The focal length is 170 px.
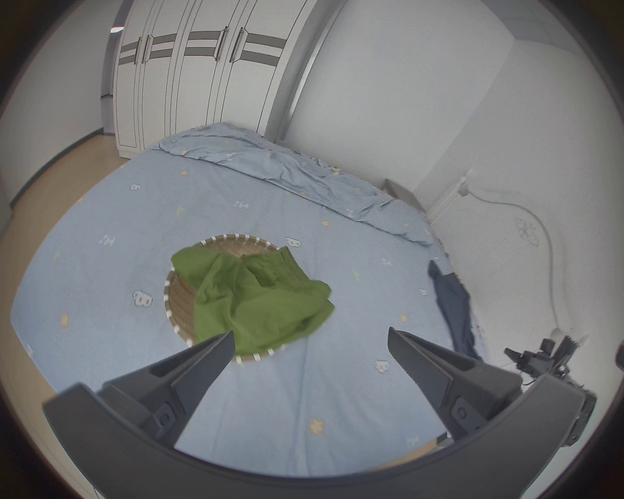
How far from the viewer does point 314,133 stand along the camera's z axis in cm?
139.0

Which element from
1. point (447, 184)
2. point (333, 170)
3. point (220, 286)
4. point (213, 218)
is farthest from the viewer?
point (447, 184)

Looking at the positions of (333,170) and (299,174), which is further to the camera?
(333,170)

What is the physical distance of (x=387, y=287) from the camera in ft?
1.915

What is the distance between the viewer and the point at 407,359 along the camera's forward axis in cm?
7.1

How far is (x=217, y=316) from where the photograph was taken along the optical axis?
21.4cm

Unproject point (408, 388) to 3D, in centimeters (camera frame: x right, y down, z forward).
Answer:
(27.7, 39.9, 35.8)

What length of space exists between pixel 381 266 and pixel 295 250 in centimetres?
36.2

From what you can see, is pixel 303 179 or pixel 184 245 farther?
pixel 303 179

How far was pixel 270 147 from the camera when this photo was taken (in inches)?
32.20

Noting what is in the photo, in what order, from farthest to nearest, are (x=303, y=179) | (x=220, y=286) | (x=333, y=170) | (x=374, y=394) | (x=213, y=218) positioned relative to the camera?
1. (x=333, y=170)
2. (x=303, y=179)
3. (x=213, y=218)
4. (x=374, y=394)
5. (x=220, y=286)

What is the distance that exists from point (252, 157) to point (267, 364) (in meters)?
0.774

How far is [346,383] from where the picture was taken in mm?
325

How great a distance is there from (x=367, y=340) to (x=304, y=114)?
5.610ft

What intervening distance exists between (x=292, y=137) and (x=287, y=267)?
5.087ft

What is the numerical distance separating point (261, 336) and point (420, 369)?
224 mm

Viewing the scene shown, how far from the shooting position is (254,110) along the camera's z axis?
0.873 metres

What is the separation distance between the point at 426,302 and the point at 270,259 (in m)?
0.680

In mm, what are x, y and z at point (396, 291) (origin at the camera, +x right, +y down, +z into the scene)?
(322, 160, 591)

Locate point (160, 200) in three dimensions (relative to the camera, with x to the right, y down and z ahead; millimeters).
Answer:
(-492, -159, 419)

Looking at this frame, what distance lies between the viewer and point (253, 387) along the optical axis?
25.8 centimetres

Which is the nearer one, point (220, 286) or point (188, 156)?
point (220, 286)

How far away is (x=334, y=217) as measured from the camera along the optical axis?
72.8cm
